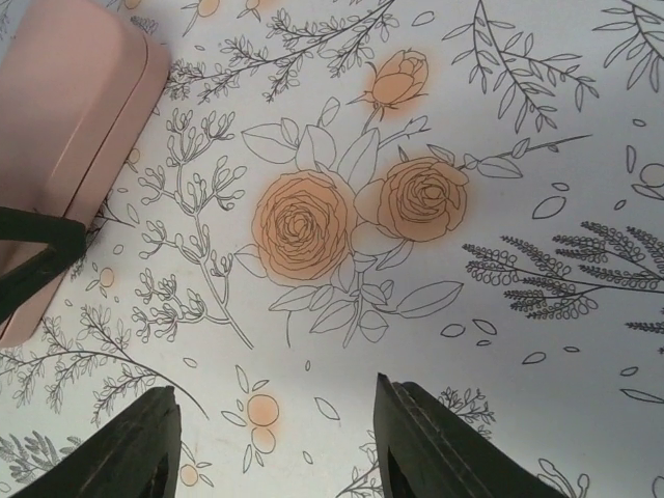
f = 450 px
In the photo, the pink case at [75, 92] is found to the left of the gripper.
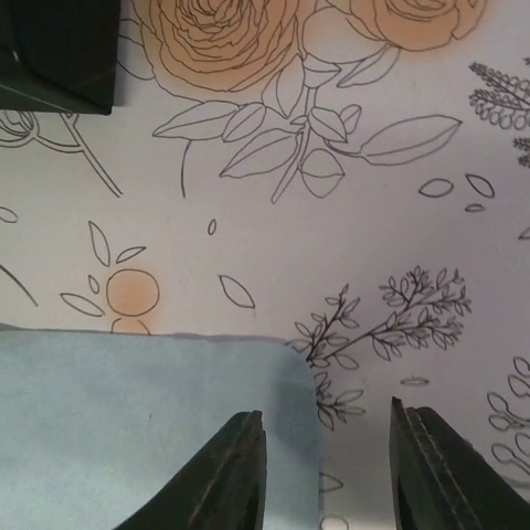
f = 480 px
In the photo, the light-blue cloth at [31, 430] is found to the left of the gripper.
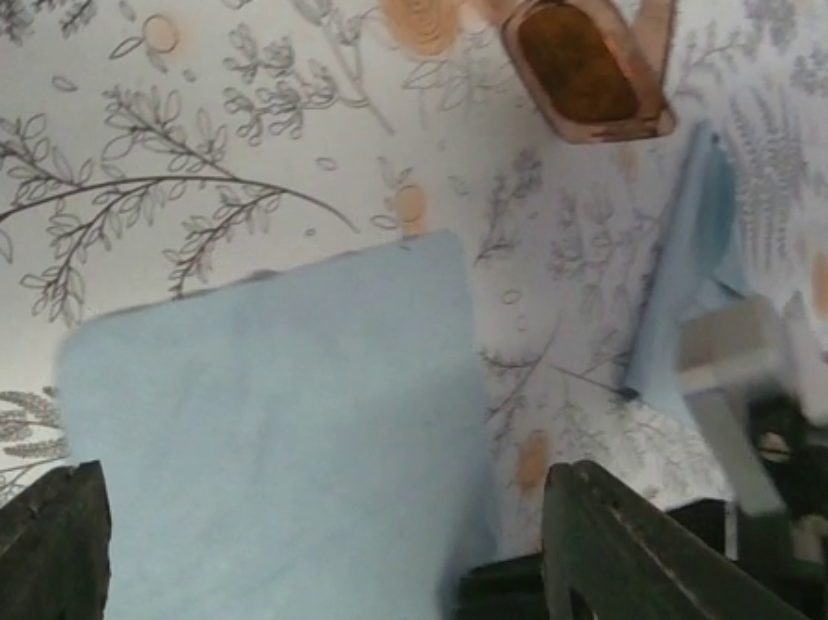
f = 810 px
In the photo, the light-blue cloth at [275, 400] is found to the left of the gripper.
